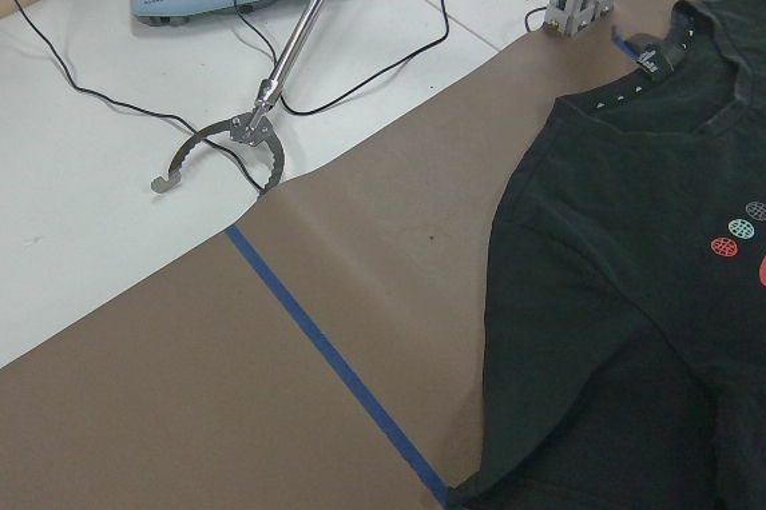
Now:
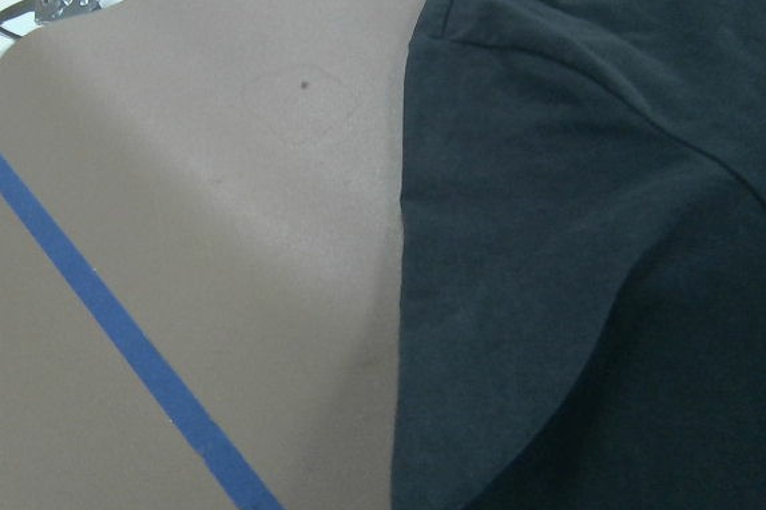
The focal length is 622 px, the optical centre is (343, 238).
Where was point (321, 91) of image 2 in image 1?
[441, 243]
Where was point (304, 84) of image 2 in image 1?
[431, 237]
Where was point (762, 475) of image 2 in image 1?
[642, 468]
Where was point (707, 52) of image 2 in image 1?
[653, 250]
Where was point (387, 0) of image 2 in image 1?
[479, 189]
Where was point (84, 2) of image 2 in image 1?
[265, 129]
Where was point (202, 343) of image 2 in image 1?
[382, 379]
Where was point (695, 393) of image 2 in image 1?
[618, 428]
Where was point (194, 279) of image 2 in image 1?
[376, 345]
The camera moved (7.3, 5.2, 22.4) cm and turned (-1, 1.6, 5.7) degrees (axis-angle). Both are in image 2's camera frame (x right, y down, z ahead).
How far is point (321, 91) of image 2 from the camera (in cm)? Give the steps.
Match in image 1: (441, 243)
Lens distortion: small
With the camera's turn undone = (441, 243) rotated by (1, -1.6, -5.7) degrees = (423, 223)
Disparity in y = 223 - 91 = 132 px
Pixels from centre = 223 - 238 = -15 px
Depth = (focal length * move down - pixels from centre * move ahead) / disparity = (622 * 5.2 - (-15) * 22.4) / 132 = (3234.4 - (-336)) / 132 = 3570.4 / 132 = 27.0 cm
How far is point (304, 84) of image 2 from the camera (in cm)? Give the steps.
Match in image 1: (431, 237)
Lens distortion: small
With the camera's turn undone = (431, 237) rotated by (1, -1.6, -5.7) degrees = (412, 218)
Disparity in y = 218 - 84 = 134 px
Pixels from centre = 218 - 238 = -20 px
Depth = (focal length * move down - pixels from centre * move ahead) / disparity = (622 * 5.2 - (-20) * 22.4) / 134 = (3234.4 - (-448)) / 134 = 3682.4 / 134 = 27.5 cm
